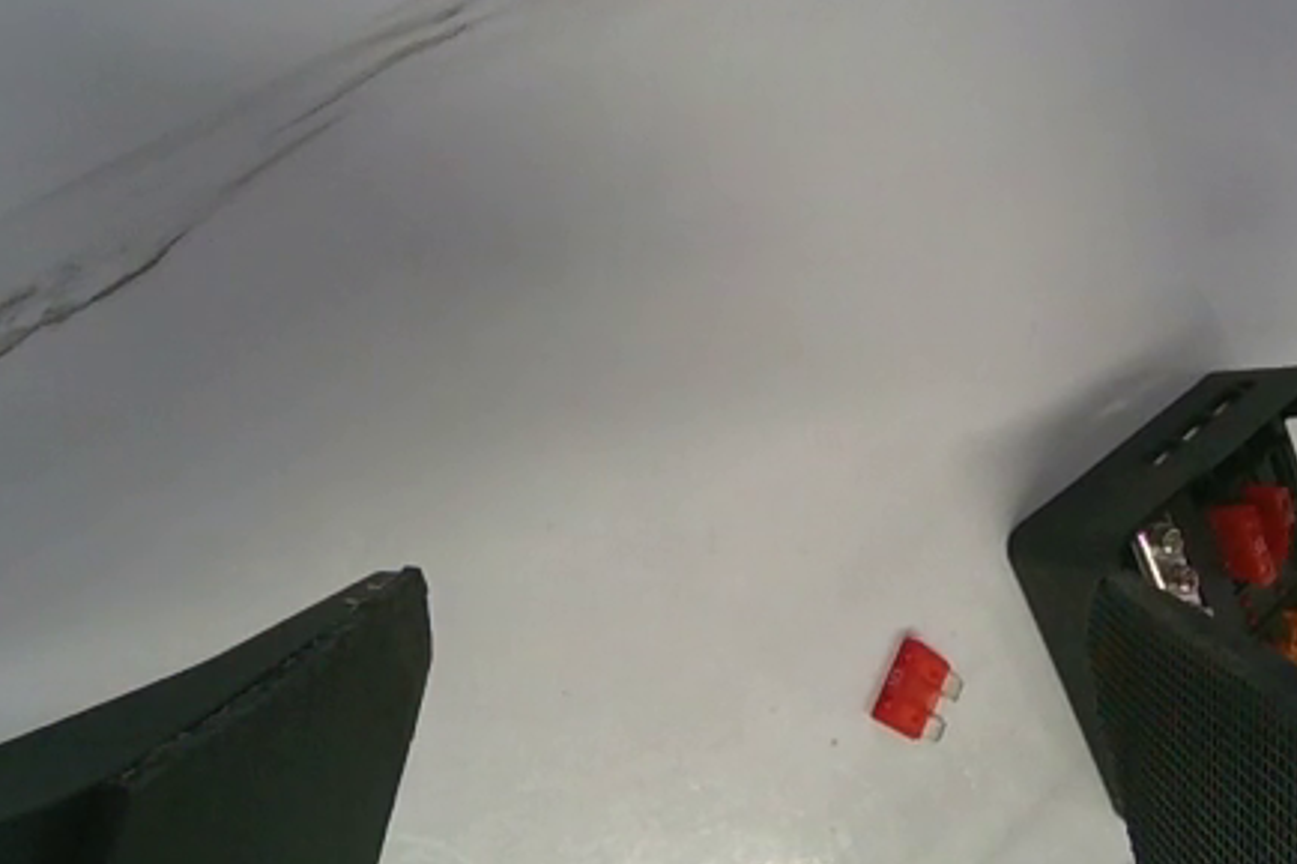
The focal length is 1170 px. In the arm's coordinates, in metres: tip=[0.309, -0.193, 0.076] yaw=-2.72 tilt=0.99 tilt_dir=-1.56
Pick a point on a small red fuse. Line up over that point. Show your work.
Small red fuse: pixel (918, 680)
Going straight down, the gripper lands at: (520, 544)
Error right in the image ≈ 0.087 m
Error up in the image ≈ -0.033 m
Image right, in the arm's axes = (cos(yaw), sin(yaw)) = (cos(-2.72), sin(-2.72)) = (-0.912, -0.409)
Image up, in the arm's axes = (-sin(yaw), cos(yaw)) = (0.409, -0.912)
Move = error right × image right + error up × image up = 0.087 × (-0.912, -0.409) + (-0.033) × (0.409, -0.912) = (-0.093, -0.005) m
Goal = tip + move = (0.309, -0.193) + (-0.093, -0.005) = (0.216, -0.198) m
Length of the move = √((-0.093)² + (-0.005)²) = 0.093 m
Lined up before the move (within 0.02 m)? 0.093 ≥ 0.02, so no
